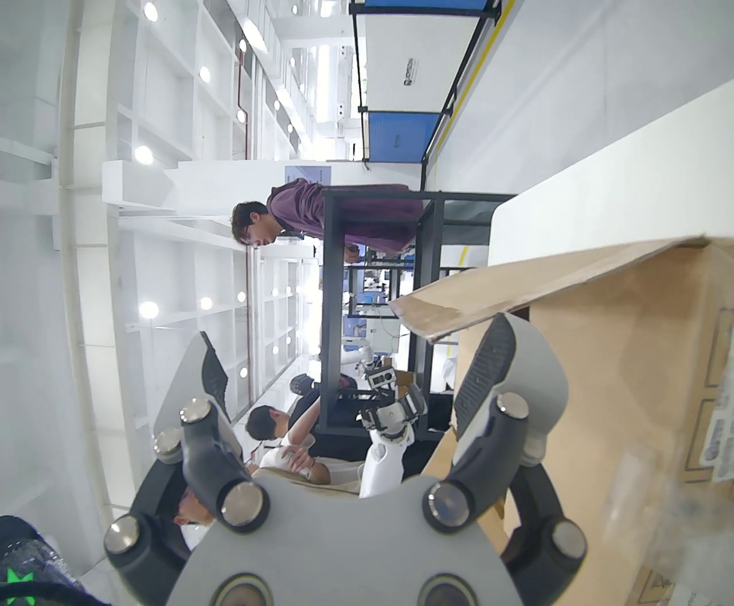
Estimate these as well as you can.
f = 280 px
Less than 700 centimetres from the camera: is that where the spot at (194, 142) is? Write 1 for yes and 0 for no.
1
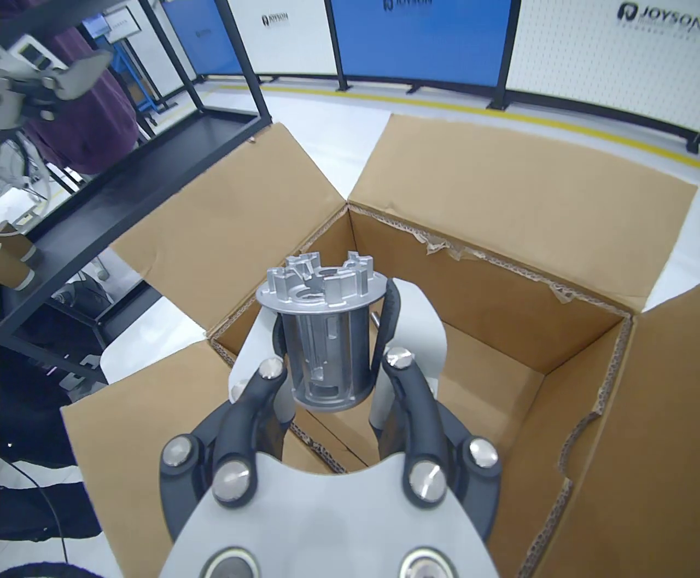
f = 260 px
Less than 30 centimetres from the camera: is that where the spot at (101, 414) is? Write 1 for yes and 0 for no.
1
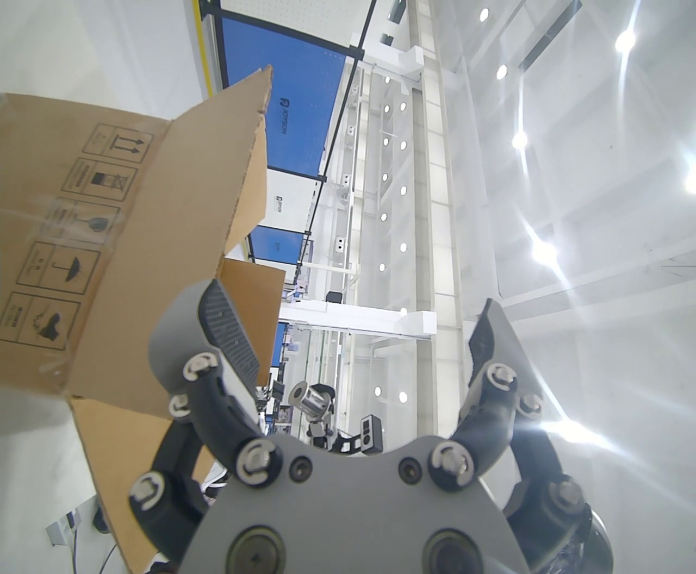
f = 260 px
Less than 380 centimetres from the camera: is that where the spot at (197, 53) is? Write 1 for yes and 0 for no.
1
